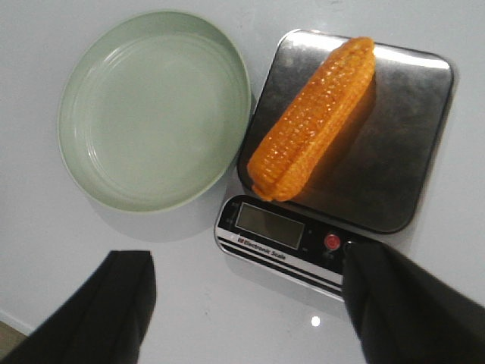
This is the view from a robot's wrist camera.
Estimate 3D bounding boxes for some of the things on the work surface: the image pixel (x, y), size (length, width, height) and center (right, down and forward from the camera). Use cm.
1. light green plate: [156, 111], [18.7, 18.7, 2.4], [-8.4, -6.7, 35.8] cm

